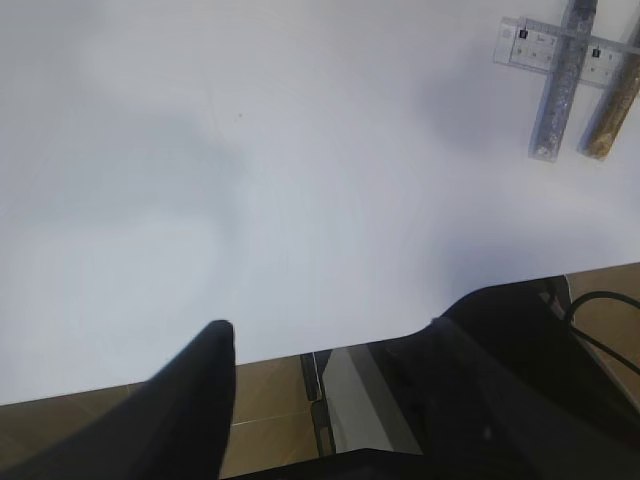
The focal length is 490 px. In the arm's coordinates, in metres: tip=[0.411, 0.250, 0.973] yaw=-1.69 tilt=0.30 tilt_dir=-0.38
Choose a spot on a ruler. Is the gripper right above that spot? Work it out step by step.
Ruler: at (527, 42)
Going straight down, the gripper lands at: (300, 248)
Error right in the picture ≈ 0.149 m
Error up in the picture ≈ 0.136 m
Picture right, in the arm's axes = (cos(yaw), sin(yaw)) = (cos(-1.69), sin(-1.69)) = (-0.119, -0.993)
Picture up, in the arm's axes = (-sin(yaw), cos(yaw)) = (0.993, -0.119)
Move = error right × picture right + error up × picture up = 0.149 × (-0.119, -0.993) + 0.136 × (0.993, -0.119) = (0.117, -0.164) m
Goal = tip + move = (0.411, 0.250) + (0.117, -0.164) = (0.528, 0.086) m
Distance to move = √(0.117² + (-0.164)²) = 0.201 m
Lined up (within 0.02 m)? 0.201 ≥ 0.02, so no
